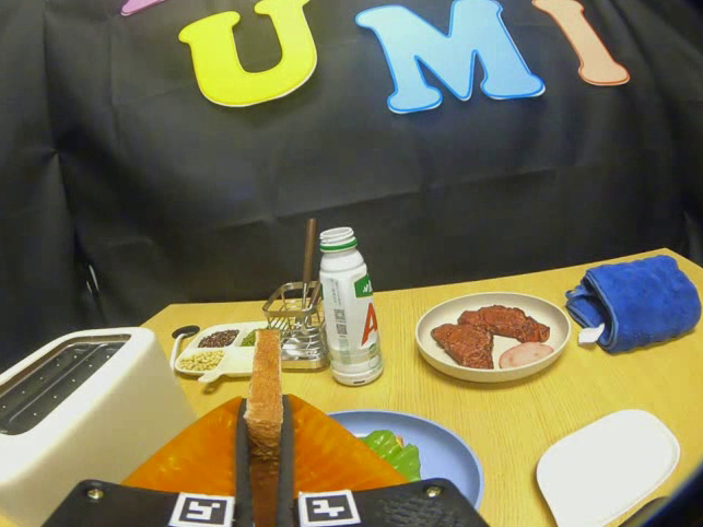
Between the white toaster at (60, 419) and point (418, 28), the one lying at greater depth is point (418, 28).
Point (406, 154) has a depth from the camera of 66 centimetres.
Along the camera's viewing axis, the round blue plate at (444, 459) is 27 centimetres out.
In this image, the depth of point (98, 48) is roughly 61 centimetres.
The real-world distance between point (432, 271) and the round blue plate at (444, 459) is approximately 50 centimetres.
